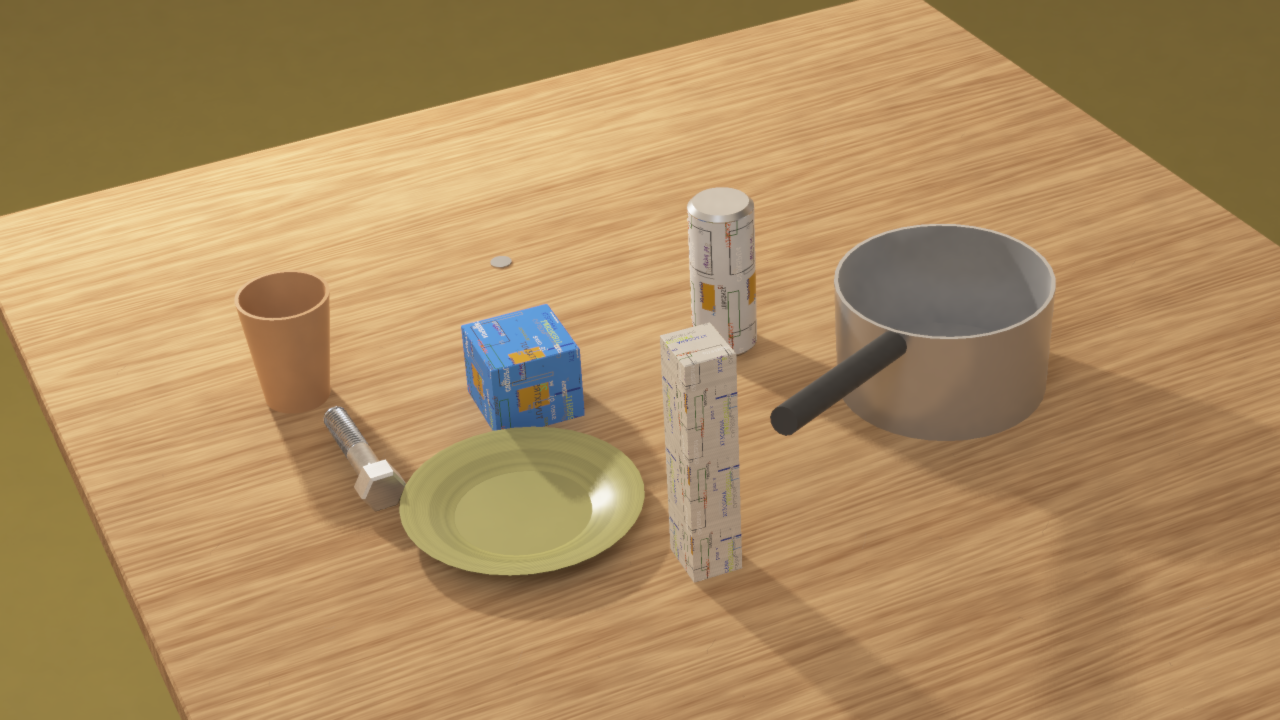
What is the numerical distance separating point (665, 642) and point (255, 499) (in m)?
0.359

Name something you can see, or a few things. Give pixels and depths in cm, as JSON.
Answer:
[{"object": "can", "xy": [723, 265], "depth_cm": 179.3}, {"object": "plate", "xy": [521, 500], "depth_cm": 169.2}]

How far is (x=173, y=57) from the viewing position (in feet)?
14.069

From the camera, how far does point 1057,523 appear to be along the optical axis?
164.5 centimetres

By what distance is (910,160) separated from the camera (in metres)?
2.109

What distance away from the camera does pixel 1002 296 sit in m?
1.830

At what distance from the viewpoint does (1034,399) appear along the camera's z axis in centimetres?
175.6

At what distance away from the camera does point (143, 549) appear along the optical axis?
1671mm

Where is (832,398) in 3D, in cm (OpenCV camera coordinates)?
(13.6, 2.7, 160.4)

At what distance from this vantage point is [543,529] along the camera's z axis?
1.662 m

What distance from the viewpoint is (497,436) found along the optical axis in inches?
68.57

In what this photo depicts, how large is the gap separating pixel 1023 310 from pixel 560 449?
393mm

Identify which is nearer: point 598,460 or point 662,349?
point 662,349

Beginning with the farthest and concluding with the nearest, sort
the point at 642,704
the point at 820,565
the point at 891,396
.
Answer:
the point at 891,396, the point at 820,565, the point at 642,704

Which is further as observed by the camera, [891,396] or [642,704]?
[891,396]

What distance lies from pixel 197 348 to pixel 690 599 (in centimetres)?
53.7

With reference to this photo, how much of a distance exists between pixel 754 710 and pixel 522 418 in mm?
368

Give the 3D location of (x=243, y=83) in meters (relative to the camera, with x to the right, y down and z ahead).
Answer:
(-0.732, -0.510, 4.181)
